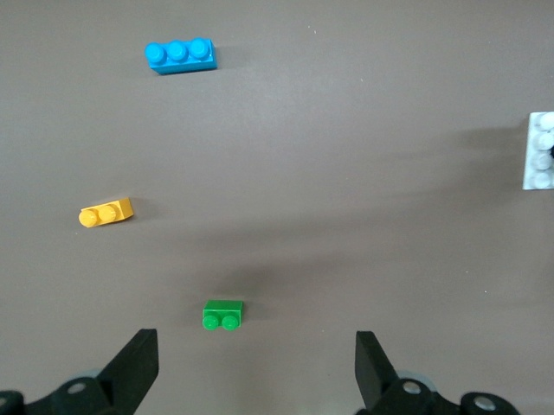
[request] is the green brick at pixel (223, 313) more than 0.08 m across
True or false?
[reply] False
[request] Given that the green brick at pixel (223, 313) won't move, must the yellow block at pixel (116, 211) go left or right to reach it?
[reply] Right
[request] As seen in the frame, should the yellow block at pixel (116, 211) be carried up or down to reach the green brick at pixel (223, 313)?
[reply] Down
